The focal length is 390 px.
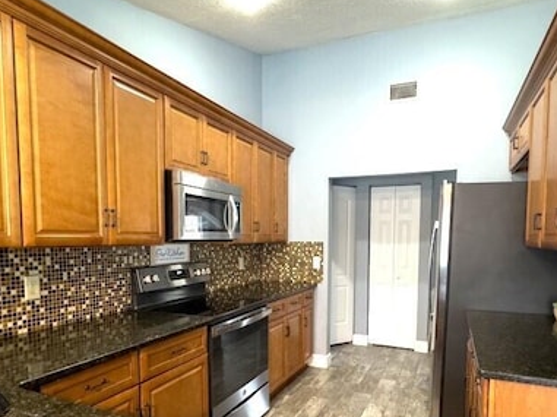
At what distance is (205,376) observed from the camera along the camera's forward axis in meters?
2.23

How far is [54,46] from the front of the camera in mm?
1910

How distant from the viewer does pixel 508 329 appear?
78.4 inches

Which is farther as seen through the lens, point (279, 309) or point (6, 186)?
point (279, 309)

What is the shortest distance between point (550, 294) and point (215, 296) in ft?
7.96

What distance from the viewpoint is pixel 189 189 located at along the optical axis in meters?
2.60

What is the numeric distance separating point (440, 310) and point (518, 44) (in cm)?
230

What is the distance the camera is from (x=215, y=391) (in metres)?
2.31

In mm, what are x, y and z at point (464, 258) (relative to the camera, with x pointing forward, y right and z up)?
(2606, 1268, -353)

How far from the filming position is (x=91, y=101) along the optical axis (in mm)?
2074

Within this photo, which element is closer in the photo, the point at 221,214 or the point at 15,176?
the point at 15,176

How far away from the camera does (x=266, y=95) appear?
4.47 meters

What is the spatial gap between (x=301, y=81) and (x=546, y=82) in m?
2.61

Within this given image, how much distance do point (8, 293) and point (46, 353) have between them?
1.52 ft

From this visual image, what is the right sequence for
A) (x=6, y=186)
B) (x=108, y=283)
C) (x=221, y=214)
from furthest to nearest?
(x=221, y=214) > (x=108, y=283) > (x=6, y=186)

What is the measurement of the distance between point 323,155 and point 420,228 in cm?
144

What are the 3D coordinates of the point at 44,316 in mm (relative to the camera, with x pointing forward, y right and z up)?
(2038, -1209, -576)

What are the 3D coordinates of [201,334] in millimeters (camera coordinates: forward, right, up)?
(2233, -448, -745)

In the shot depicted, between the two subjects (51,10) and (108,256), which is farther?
(108,256)

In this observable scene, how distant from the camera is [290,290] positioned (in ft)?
11.4

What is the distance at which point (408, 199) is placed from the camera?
457 centimetres

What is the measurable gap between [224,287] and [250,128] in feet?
4.68

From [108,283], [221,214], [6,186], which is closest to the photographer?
[6,186]
